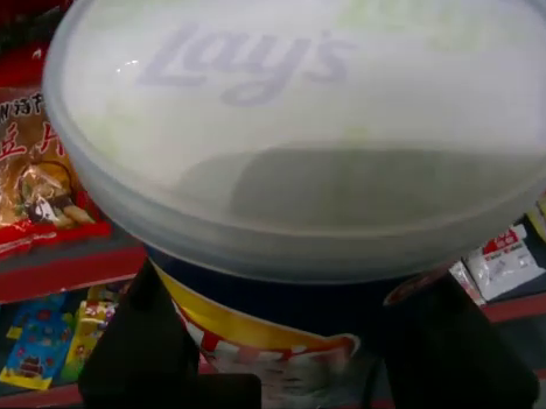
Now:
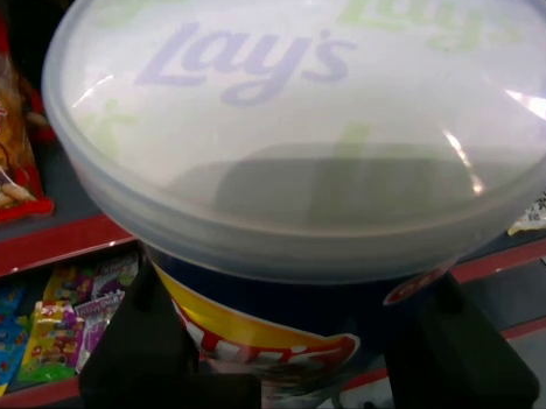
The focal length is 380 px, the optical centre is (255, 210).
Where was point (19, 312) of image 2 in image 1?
[64, 309]
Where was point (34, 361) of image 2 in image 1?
[77, 360]
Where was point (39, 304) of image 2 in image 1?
[83, 303]
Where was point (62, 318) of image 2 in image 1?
[104, 319]
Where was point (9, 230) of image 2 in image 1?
[69, 250]
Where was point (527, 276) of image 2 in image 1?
out of view
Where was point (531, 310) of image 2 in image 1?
out of view
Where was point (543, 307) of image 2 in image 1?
out of view
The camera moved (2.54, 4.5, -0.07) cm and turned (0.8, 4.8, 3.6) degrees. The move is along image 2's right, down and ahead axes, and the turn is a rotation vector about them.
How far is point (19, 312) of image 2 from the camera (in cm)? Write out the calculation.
Match in image 1: (64, 309)
Lens distortion: small
Corrected for the turn = (64, 309) rotated by (-0.8, -4.8, -3.6) degrees = (29, 333)
Shift in y = 333 - 312 = 21 px
Pixels from centre = 333 - 210 = 123 px
Depth = (focal length * move down - pixels from centre * move ahead) / shift = (380 * 4.5 - 123 * (-0.07)) / 21 = (1710 - (-8.61)) / 21 = 1718.61 / 21 = 81.8 cm
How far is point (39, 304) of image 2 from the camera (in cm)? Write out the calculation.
Match in image 1: (83, 303)
Lens distortion: small
Corrected for the turn = (83, 303) rotated by (-0.8, -4.8, -3.6) degrees = (49, 325)
Shift in y = 325 - 304 = 21 px
Pixels from centre = 325 - 210 = 115 px
Depth = (focal length * move down - pixels from centre * move ahead) / shift = (380 * 4.5 - 115 * (-0.07)) / 21 = (1710 - (-8.05)) / 21 = 1718.05 / 21 = 81.8 cm
